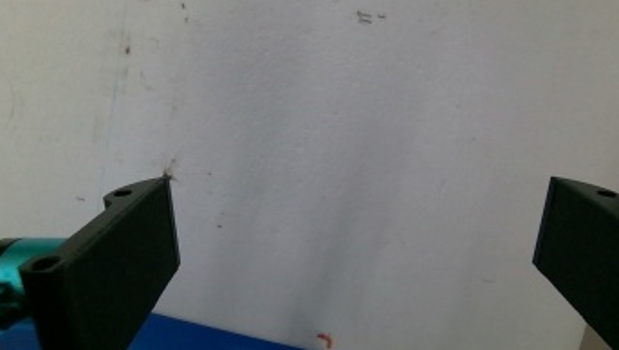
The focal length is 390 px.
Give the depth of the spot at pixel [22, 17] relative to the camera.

236 mm

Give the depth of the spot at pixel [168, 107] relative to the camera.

231 mm

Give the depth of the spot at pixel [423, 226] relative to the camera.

222 mm

